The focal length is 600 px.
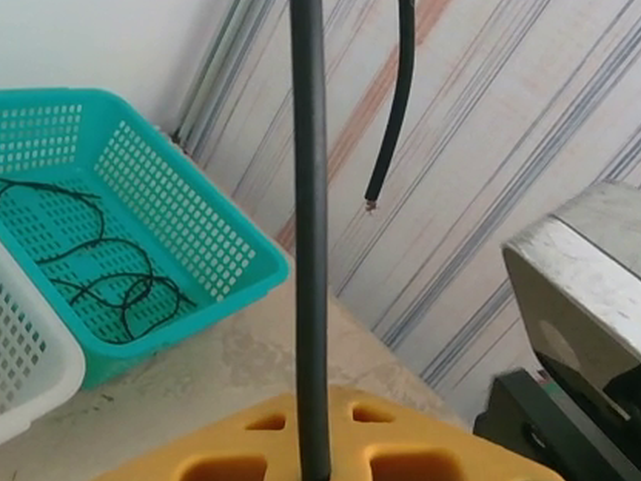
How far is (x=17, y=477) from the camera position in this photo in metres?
0.47

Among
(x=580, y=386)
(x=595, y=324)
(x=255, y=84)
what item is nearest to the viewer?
(x=595, y=324)

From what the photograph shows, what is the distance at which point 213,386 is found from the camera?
629 mm

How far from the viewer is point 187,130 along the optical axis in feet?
3.24

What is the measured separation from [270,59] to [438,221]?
1.143ft

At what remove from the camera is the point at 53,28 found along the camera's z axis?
0.73 m

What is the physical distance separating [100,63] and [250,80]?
22.1 cm

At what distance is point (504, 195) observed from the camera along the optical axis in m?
0.76

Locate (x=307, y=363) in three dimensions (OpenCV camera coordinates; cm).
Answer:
(-0.1, 1.3, 6.8)

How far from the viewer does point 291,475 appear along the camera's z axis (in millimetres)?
68

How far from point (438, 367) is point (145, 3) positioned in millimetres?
658

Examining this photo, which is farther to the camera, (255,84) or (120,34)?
(255,84)

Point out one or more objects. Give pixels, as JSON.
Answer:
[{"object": "black cable", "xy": [312, 213]}]

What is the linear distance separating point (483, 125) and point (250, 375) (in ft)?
1.36

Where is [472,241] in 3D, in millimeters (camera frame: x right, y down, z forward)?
(200, 0, 799)

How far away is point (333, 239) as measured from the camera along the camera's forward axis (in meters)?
0.91

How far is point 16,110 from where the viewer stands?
0.65 m

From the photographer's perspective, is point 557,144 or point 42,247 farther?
point 557,144
